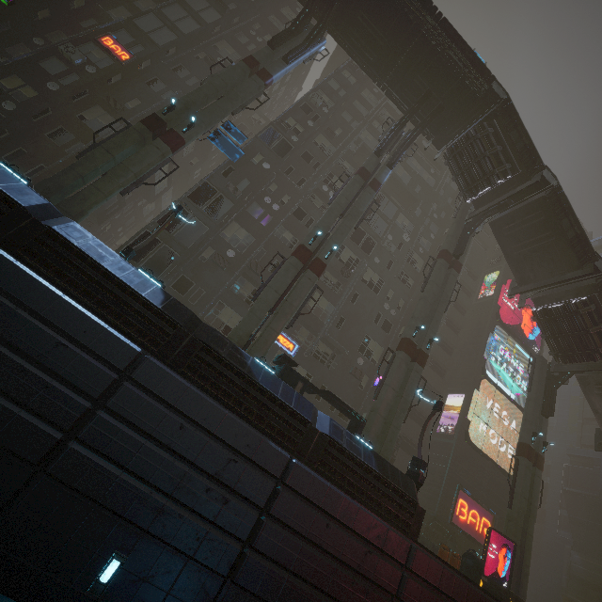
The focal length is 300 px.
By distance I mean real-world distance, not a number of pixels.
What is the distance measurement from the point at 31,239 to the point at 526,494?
30.4 m

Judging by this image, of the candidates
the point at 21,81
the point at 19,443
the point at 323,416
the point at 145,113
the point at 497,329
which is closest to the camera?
the point at 19,443

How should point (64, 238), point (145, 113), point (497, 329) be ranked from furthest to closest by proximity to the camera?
point (497, 329) → point (145, 113) → point (64, 238)

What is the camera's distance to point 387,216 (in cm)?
3181

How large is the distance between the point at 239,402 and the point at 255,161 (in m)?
21.0

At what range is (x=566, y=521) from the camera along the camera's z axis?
42.2 meters

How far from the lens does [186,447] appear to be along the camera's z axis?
9.05 m

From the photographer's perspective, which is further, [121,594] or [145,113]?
[145,113]

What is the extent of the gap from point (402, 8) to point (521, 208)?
53.3ft

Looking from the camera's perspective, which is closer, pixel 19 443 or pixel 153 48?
pixel 19 443

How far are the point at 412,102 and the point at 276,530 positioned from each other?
28.8m

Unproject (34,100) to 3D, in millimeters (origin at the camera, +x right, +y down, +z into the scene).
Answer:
(-16860, -12697, 19031)

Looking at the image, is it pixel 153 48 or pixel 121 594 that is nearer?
pixel 121 594

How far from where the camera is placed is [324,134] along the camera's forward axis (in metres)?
31.6

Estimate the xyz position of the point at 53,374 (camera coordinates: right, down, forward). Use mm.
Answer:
(-6858, 2043, 8328)

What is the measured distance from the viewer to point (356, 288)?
91.7 feet

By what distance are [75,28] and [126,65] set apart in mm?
5349

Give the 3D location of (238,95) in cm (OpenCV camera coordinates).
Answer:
(-396, -1303, 1908)

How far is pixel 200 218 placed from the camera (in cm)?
2145

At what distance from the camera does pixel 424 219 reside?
1377 inches

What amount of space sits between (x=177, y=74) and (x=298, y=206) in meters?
15.1

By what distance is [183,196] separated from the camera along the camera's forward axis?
830 inches

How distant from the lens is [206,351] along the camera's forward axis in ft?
34.8
